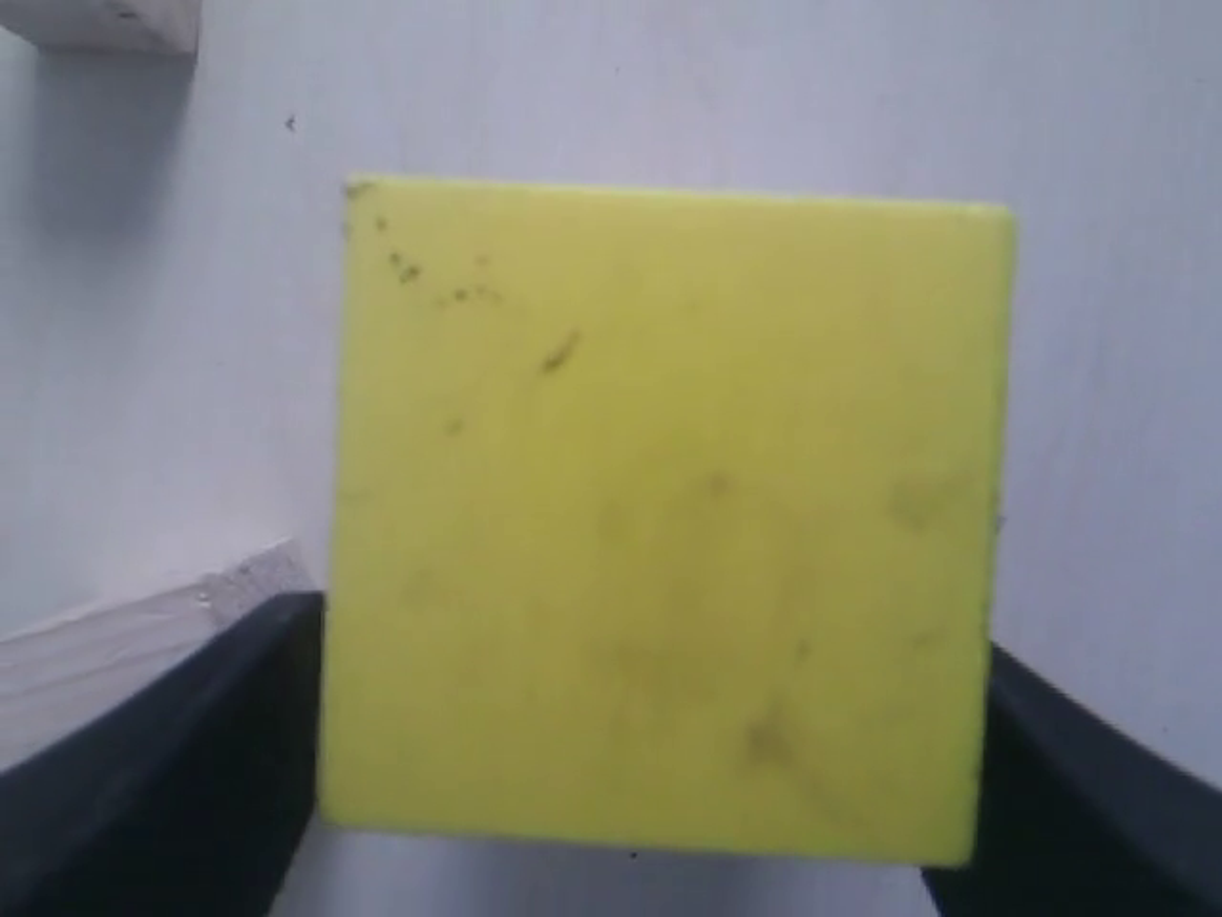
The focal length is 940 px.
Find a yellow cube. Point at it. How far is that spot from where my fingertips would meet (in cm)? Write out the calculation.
Where the fingertips would meet: at (620, 666), depth ≈ 12.0 cm
Yellow cube: at (673, 440), depth ≈ 8.4 cm
Ahead = object depth - fingertip depth = 8.4 - 12.0 = -3.6 cm
Right of the fingertips ≈ 0.4 cm
Down from the fingertips ≈ -3.0 cm
Total distance = √(ahead² + right² + down²) = √((-3.6)² + 0.4² + (-3.0)²) = 4.7 cm
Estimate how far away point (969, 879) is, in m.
0.096
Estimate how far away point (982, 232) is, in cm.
8.3
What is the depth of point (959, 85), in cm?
22.0
